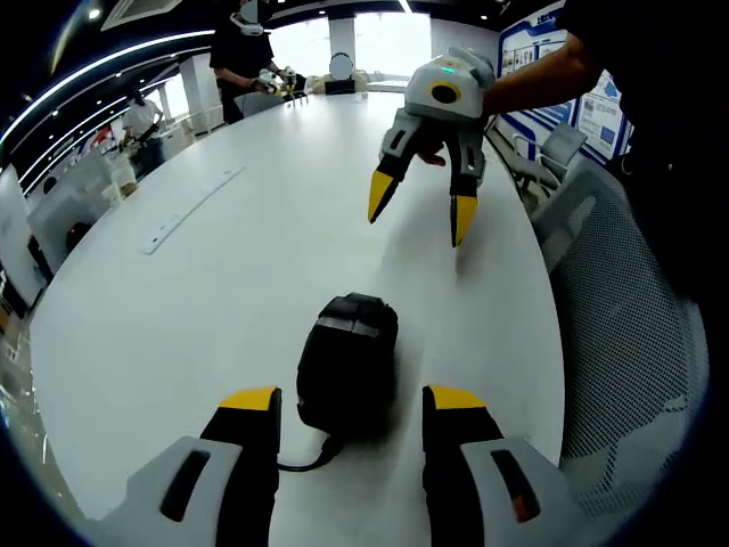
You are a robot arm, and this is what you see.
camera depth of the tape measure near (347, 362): 11 centimetres
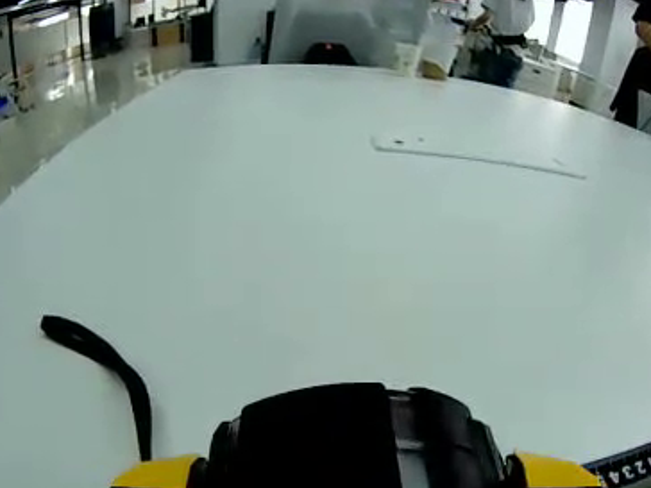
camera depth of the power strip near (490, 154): 47 centimetres
